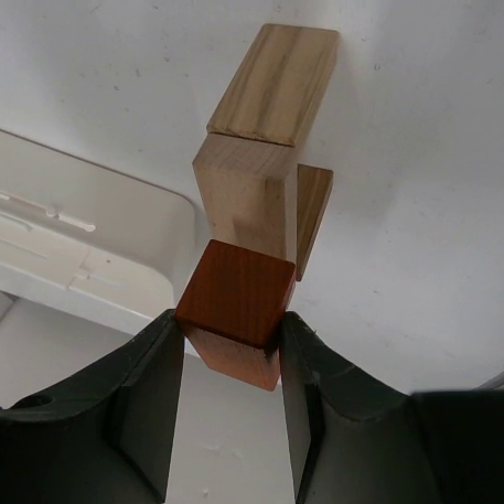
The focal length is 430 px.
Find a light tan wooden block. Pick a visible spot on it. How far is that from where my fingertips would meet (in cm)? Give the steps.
Where the fingertips would meet: pixel (229, 317), depth ≈ 14.9 cm
Light tan wooden block: pixel (271, 99), depth ≈ 14.0 cm
Ahead = object depth - fingertip depth = 14.0 - 14.9 = -0.9 cm
Right of the fingertips ≈ 1.4 cm
Down from the fingertips ≈ -7.2 cm
Distance = √(ahead² + right² + down²) = √((-0.9)² + 1.4² + (-7.2)²) = 7.4 cm
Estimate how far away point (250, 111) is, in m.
0.14
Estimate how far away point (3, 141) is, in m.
0.28
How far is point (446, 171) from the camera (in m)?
0.19
